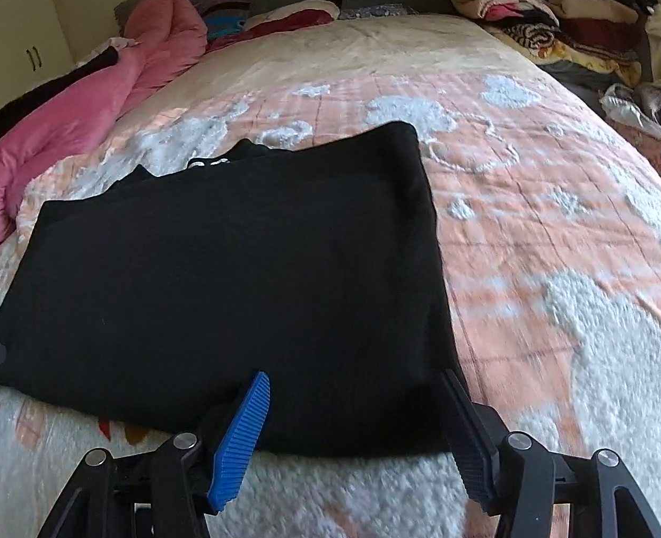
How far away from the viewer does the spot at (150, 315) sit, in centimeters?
15.4 cm

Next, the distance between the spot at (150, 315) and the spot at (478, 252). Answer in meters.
0.186 m

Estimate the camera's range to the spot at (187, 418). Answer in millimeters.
121 mm

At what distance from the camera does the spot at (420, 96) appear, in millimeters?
360 mm

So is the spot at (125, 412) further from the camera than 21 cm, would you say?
No

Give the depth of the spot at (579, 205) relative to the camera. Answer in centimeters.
18.8 cm

